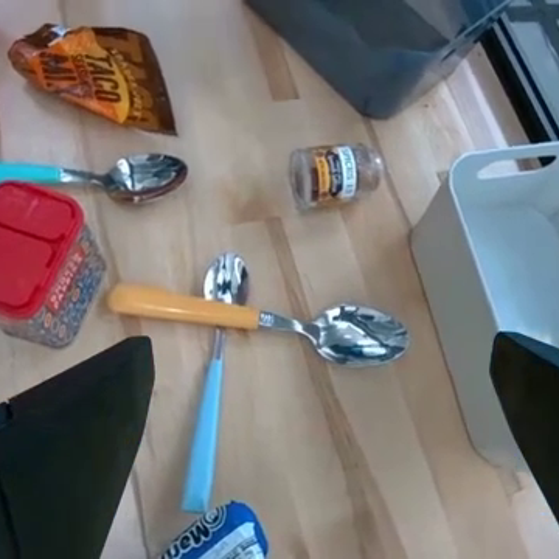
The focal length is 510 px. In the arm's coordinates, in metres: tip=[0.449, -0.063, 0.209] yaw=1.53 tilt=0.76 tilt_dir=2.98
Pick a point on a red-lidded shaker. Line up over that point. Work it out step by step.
Red-lidded shaker: pixel (28, 260)
Going straight down, the gripper lands at: (267, 444)
Error right in the picture ≈ -0.122 m
Error up in the picture ≈ 0.076 m
Picture right, in the arm's axes = (cos(yaw), sin(yaw)) = (cos(1.53), sin(1.53)) = (0.041, 0.999)
Picture up, in the arm's axes = (-sin(yaw), cos(yaw)) = (-0.999, 0.041)
Move = error right × picture right + error up × picture up = -0.122 × (0.041, 0.999) + 0.076 × (-0.999, 0.041) = (-0.081, -0.119) m
New position = tip + move = (0.449, -0.063) + (-0.081, -0.119) = (0.368, -0.182) m
Length of the move = √((-0.081)² + (-0.119)²) = 0.144 m
Lined up to begin with (within 0.02 m)? 0.144 ≥ 0.02, so no
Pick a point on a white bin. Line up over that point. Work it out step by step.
White bin: pixel (556, 280)
Going straight down, the gripper lands at: (267, 444)
Error right in the picture ≈ 0.216 m
Error up in the picture ≈ 0.119 m
Picture right, in the arm's axes = (cos(yaw), sin(yaw)) = (cos(1.53), sin(1.53)) = (0.041, 0.999)
Picture up, in the arm's axes = (-sin(yaw), cos(yaw)) = (-0.999, 0.041)
Move = error right × picture right + error up × picture up = 0.216 × (0.041, 0.999) + 0.119 × (-0.999, 0.041) = (-0.110, 0.221) m
New position = tip + move = (0.449, -0.063) + (-0.110, 0.221) = (0.339, 0.158) m
Length of the move = √((-0.110)² + 0.221²) = 0.247 m
Lined up to begin with (within 0.02 m)? 0.247 ≥ 0.02, so no
